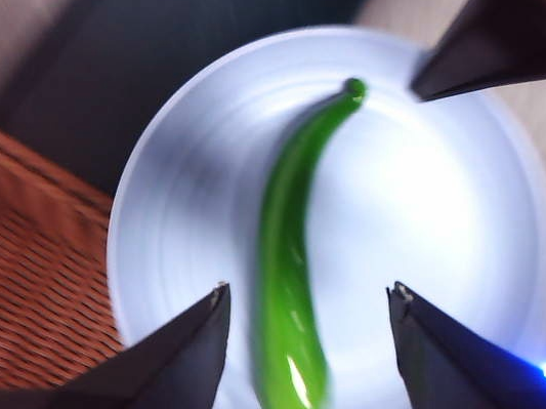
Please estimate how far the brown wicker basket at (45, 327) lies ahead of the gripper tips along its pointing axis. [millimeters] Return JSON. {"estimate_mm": 115}
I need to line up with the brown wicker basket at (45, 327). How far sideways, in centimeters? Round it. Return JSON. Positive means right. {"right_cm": -16}
